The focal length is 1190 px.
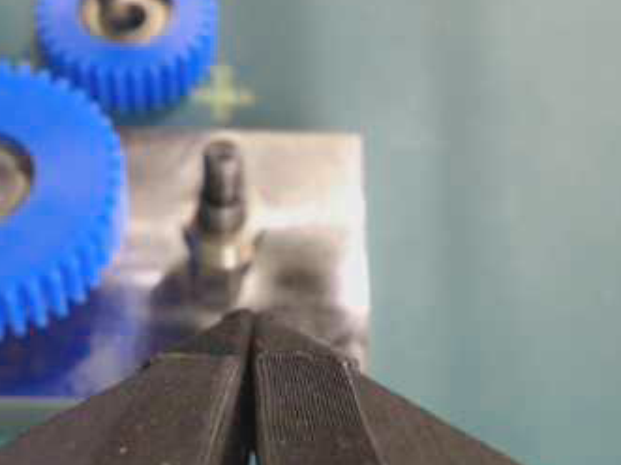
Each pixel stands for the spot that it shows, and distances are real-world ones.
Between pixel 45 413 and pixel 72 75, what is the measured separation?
122 mm

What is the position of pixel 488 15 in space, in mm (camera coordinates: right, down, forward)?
(65, -79, 445)

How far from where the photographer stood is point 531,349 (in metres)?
0.369

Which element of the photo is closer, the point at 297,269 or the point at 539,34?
the point at 297,269

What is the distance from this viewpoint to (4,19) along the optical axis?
1.412 ft

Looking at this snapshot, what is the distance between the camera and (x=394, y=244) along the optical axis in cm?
38.7

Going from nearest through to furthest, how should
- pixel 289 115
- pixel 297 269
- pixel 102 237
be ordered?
pixel 102 237
pixel 297 269
pixel 289 115

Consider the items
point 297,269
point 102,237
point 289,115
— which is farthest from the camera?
point 289,115

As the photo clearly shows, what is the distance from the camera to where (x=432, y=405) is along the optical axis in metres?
0.356

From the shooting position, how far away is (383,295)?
1.235 ft

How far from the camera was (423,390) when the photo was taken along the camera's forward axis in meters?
0.359

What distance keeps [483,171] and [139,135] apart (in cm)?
11.6

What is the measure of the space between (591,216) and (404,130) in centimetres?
6.9

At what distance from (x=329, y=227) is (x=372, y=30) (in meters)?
0.104

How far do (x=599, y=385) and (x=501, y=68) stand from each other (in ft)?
0.416

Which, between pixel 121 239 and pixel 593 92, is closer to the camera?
pixel 121 239

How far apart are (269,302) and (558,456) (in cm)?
9.6

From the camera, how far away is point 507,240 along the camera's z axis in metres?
0.391

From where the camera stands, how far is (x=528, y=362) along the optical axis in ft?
1.203

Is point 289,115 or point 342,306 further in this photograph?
point 289,115

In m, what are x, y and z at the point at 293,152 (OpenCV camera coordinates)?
(-0.005, -0.025, 0.378)

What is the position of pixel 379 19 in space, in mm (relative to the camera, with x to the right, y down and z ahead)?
(25, -78, 441)

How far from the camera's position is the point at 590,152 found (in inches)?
16.25
